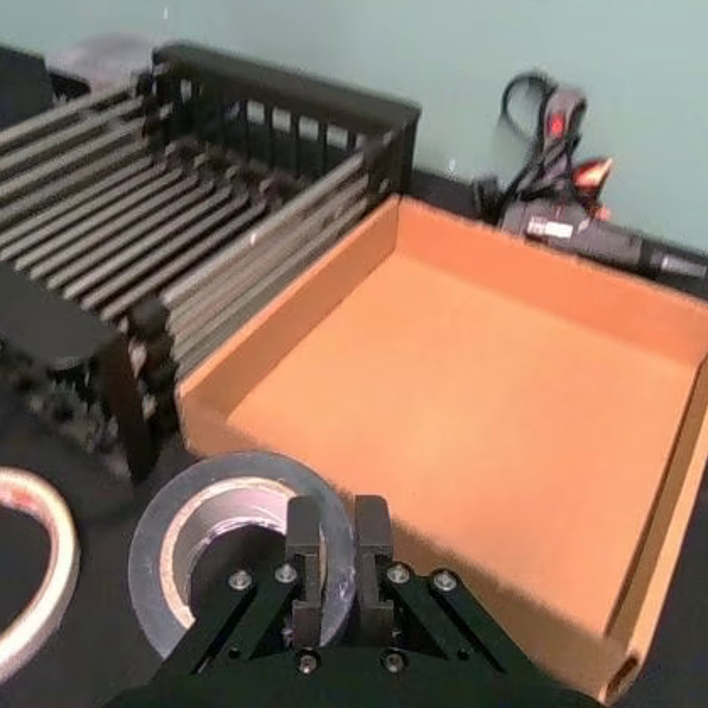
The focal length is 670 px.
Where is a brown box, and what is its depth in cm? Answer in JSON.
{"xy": [462, 370], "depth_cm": 35.8}
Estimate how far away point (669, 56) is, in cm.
38.7
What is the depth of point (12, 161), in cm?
41.5
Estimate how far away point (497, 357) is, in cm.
36.6
